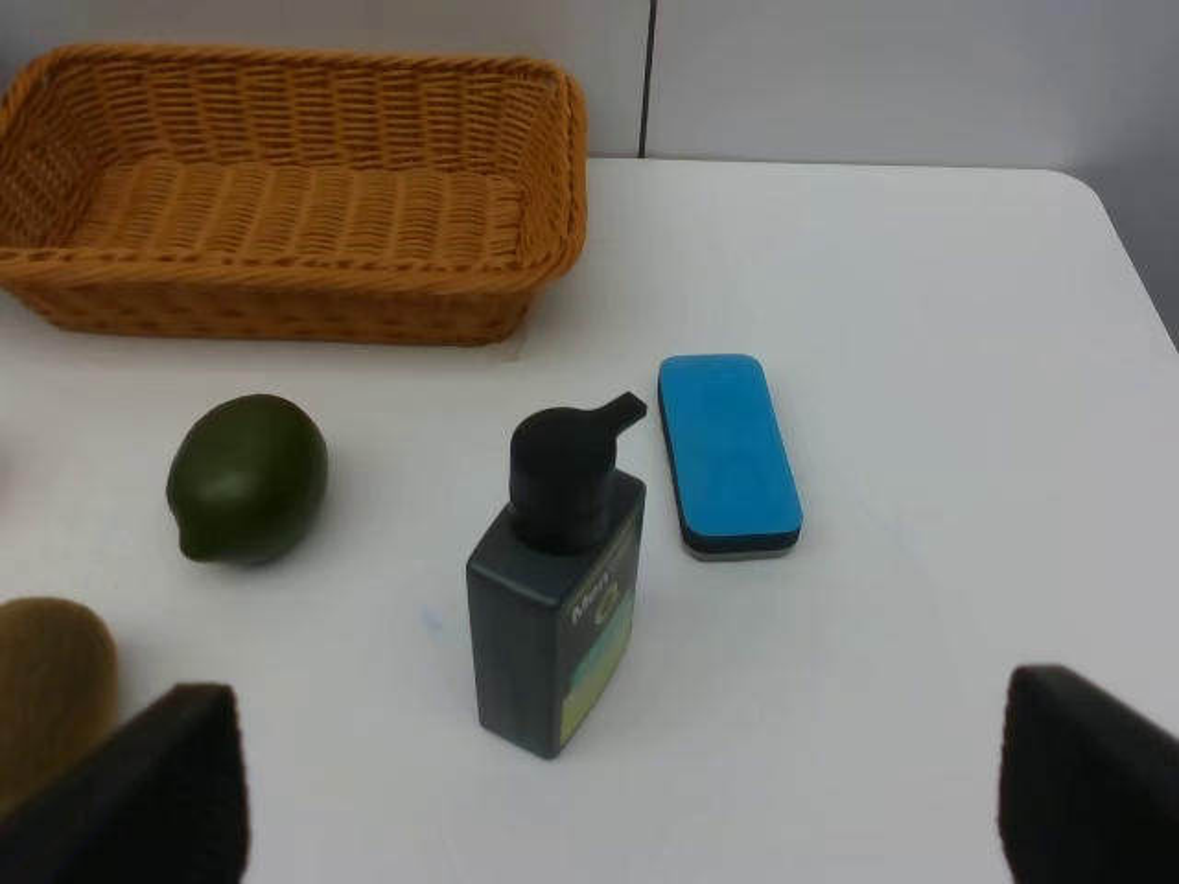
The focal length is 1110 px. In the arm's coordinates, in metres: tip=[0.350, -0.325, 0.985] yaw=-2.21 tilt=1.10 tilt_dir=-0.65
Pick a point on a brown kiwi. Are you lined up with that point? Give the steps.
Brown kiwi: at (46, 682)
Going straight down, the gripper lands: below the image
Gap right in the image ≈ -0.177 m
Gap up in the image ≈ 0.126 m
Image right, in the arm's axes = (cos(yaw), sin(yaw)) = (cos(-2.21), sin(-2.21)) = (-0.597, -0.803)
Image up, in the arm's axes = (-sin(yaw), cos(yaw)) = (0.803, -0.597)
Move = gap right × image right + gap up × image up = -0.177 × (-0.597, -0.803) + 0.126 × (0.803, -0.597) = (0.207, 0.067) m
New position = tip + move = (0.350, -0.325) + (0.207, 0.067) = (0.557, -0.258) m
Distance to move = √(0.207² + 0.067²) = 0.218 m
Lined up (within 0.02 m)? 0.218 ≥ 0.02, so no
